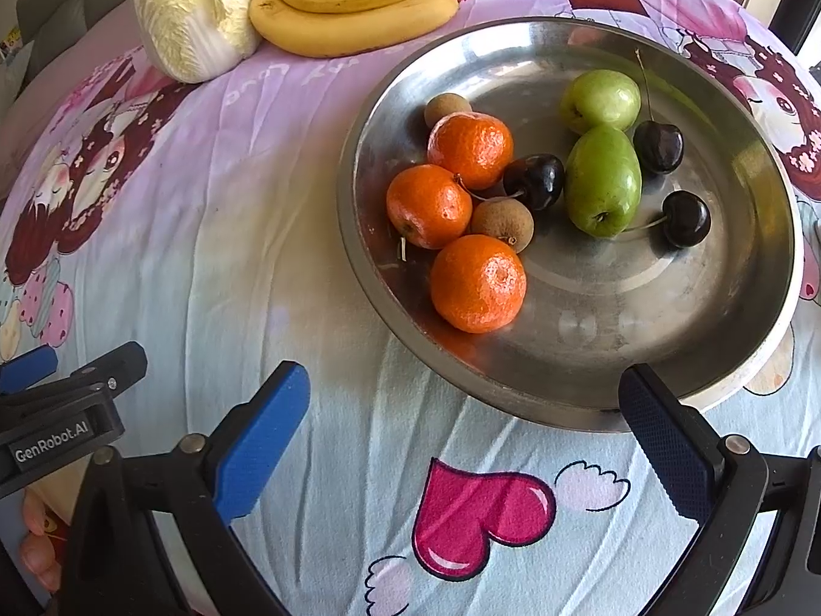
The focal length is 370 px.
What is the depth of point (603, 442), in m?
0.13
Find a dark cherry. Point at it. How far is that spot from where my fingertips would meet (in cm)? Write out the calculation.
Where the fingertips would meet: at (463, 357), depth: about 12.9 cm
Dark cherry: at (537, 178), depth: about 15.5 cm
Forward = object depth - fingertip depth = 15.5 - 12.9 = 2.6 cm
Right of the fingertips: about 3.1 cm
Down from the fingertips: about -6.9 cm
Straight-line distance = sqrt(forward^2 + right^2 + down^2) = sqrt(2.6^2 + 3.1^2 + (-6.9)^2) = 8.0 cm
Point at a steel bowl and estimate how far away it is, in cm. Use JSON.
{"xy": [705, 313], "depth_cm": 15.0}
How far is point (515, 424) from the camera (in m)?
0.13
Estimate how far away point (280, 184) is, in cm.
19.4
